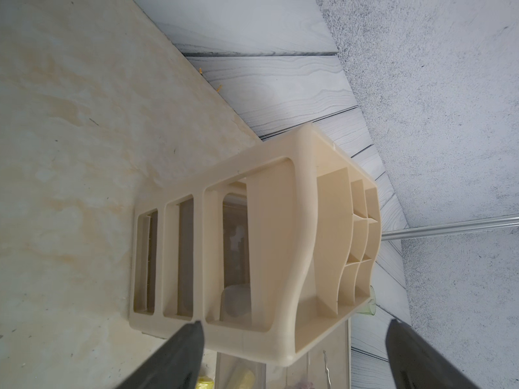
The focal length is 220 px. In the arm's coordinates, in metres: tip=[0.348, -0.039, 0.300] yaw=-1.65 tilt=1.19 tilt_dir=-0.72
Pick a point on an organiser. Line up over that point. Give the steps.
Organiser: at (273, 236)
Going straight down, the gripper lands at: (77, 310)
Offset right in the picture: about 0.040 m
Offset up in the picture: about 0.052 m
Picture right, in the arm's axes = (cos(yaw), sin(yaw)) = (cos(-1.65), sin(-1.65)) = (-0.079, -0.997)
Picture up, in the arm's axes = (-sin(yaw), cos(yaw)) = (0.997, -0.079)
Move = offset right * picture right + offset up * picture up = 0.040 * (-0.079, -0.997) + 0.052 * (0.997, -0.079) = (0.049, -0.044) m
Target = tip + move = (0.348, -0.039) + (0.049, -0.044) = (0.397, -0.083) m
Length of the move = sqrt(0.049^2 + (-0.044)^2) = 0.066 m
Lined up before the move (within 0.02 m)? 0.066 >= 0.02, so no
